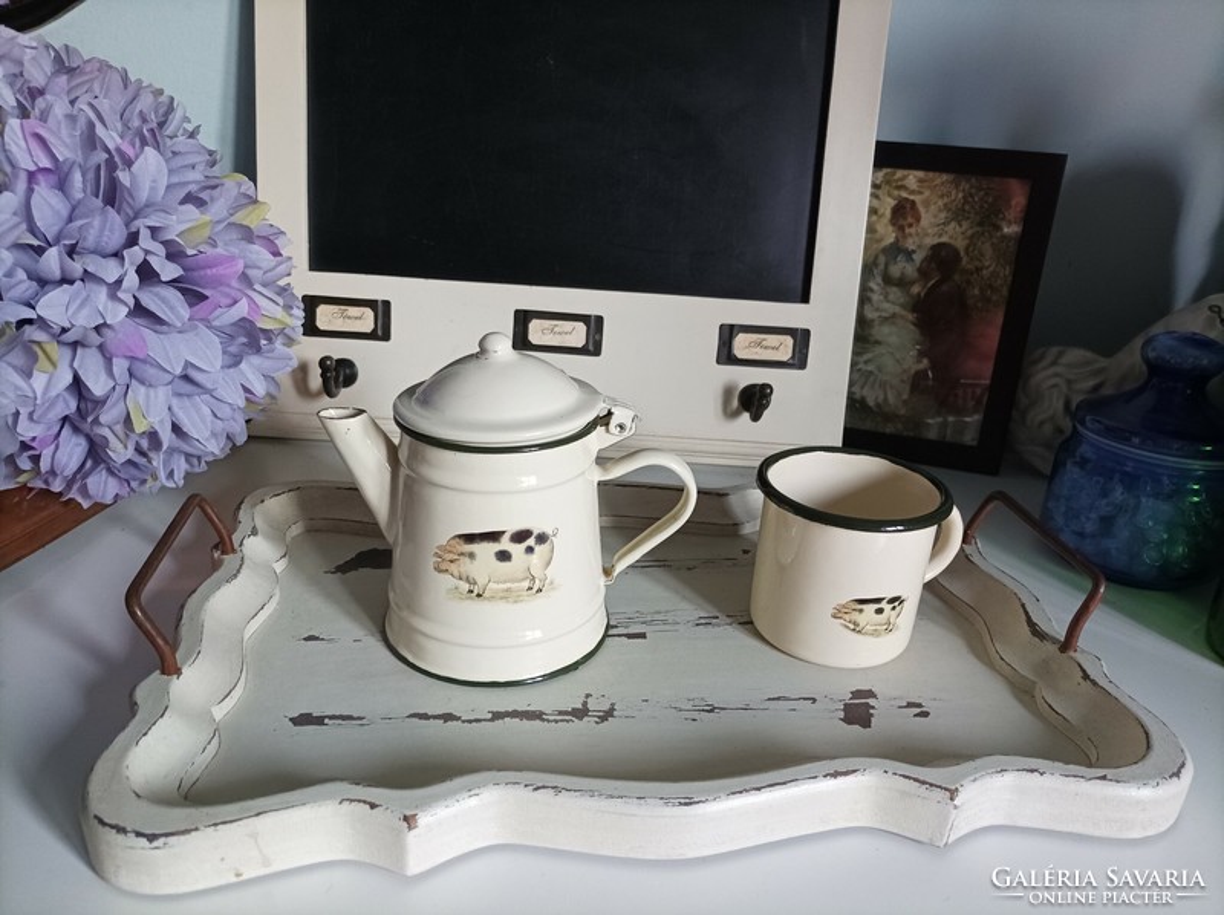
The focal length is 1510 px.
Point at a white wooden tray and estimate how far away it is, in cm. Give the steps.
Pixel: (595, 729)
Edges: (129, 729), (1184, 752)
Span in pixels = sqrt((1184 - 129)^2 + (752 - 729)^2) = 1055 px
Actual span ≈ 40.4 cm
Depth = focal length * actual span / span in pixels = 1510 * 40.4 / 1055 = 57.8 cm
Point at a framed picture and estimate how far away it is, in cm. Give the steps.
Pixel: (947, 299)
Edges: (917, 461), (975, 149)
Span in pixels = sqrt((975 - 917)^2 + (461 - 149)^2) = 317 px
Actual span ≈ 17.4 cm
Depth = focal length * actual span / span in pixels = 1510 * 17.4 / 317 = 82.9 cm
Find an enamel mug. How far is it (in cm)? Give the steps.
Pixel: (846, 553)
Edges: (810, 660), (880, 456)
Span in pixels = sqrt((880 - 810)^2 + (660 - 456)^2) = 216 px
Actual span ≈ 8.9 cm
Depth = focal length * actual span / span in pixels = 1510 * 8.9 / 216 = 62.2 cm
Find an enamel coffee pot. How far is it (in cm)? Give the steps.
Pixel: (499, 514)
Edges: (487, 334), (508, 680)
Span in pixels = sqrt((508 - 487)^2 + (680 - 334)^2) = 347 px
Actual span ≈ 13.8 cm
Depth = focal length * actual span / span in pixels = 1510 * 13.8 / 347 = 60.1 cm
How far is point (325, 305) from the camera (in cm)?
79.9
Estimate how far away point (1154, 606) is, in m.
0.711
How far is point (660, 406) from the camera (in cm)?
80.2
